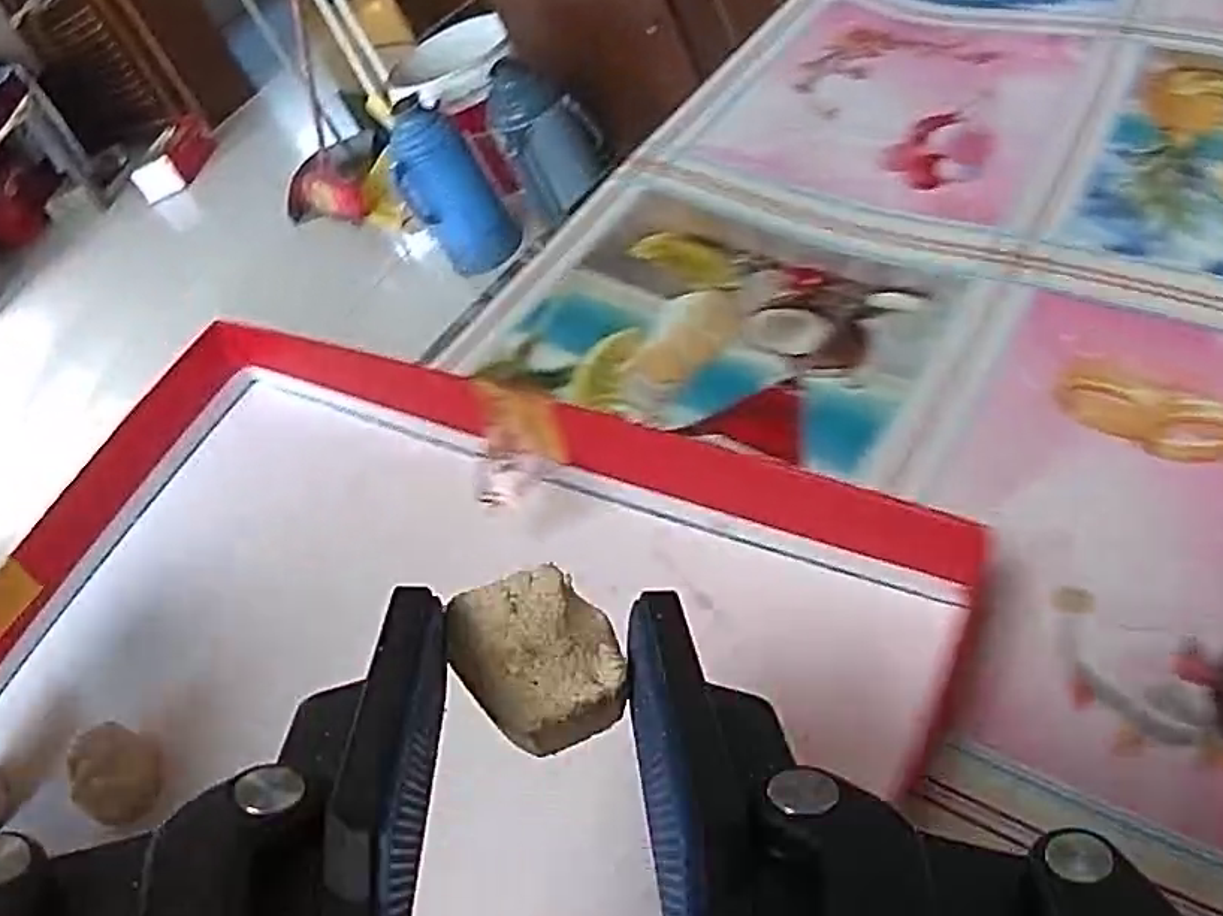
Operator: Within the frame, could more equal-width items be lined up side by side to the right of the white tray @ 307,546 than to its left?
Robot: yes
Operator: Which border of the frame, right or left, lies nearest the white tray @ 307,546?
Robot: left
